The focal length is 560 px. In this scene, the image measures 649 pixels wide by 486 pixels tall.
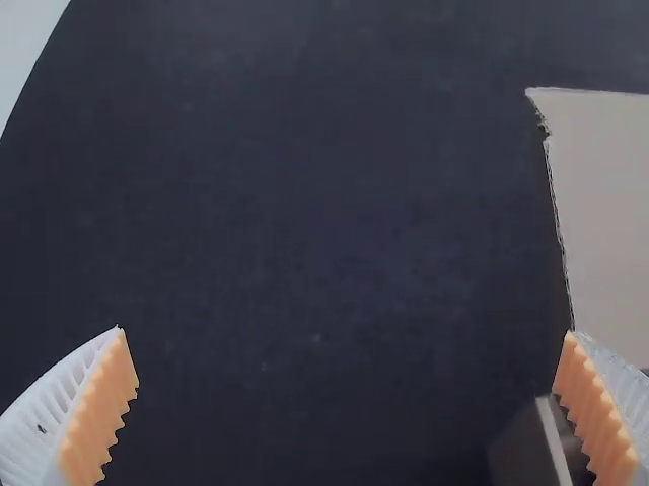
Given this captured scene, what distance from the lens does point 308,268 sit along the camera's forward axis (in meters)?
0.362

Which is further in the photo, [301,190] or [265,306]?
[301,190]

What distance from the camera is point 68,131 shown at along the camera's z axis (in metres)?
0.441

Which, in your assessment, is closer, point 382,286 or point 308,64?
point 382,286

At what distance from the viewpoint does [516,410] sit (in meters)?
0.307

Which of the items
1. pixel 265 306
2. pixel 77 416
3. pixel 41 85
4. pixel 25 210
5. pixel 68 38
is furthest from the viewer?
pixel 68 38

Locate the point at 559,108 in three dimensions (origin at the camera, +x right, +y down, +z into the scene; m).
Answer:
(0.089, -0.062, 0.217)

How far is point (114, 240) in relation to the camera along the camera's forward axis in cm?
36.8

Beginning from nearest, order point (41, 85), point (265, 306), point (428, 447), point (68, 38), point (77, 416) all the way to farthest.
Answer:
1. point (77, 416)
2. point (428, 447)
3. point (265, 306)
4. point (41, 85)
5. point (68, 38)

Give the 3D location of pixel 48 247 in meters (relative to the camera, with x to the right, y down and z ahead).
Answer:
(-0.226, -0.004, 0.363)

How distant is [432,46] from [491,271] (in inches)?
11.04

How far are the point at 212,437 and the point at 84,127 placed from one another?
1.030 ft

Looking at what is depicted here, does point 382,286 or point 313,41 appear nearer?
point 382,286

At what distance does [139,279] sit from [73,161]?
0.495 feet

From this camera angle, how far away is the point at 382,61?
1.675ft

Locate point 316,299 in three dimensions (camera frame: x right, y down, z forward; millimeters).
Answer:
(-20, 29, 348)

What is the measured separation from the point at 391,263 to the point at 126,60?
14.29 inches

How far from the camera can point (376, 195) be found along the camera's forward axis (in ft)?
1.323

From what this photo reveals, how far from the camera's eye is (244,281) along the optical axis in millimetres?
353

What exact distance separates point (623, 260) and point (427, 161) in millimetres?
225

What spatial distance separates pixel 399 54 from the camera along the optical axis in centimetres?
52.1

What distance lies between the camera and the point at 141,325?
330mm

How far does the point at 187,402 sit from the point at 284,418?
0.058 meters
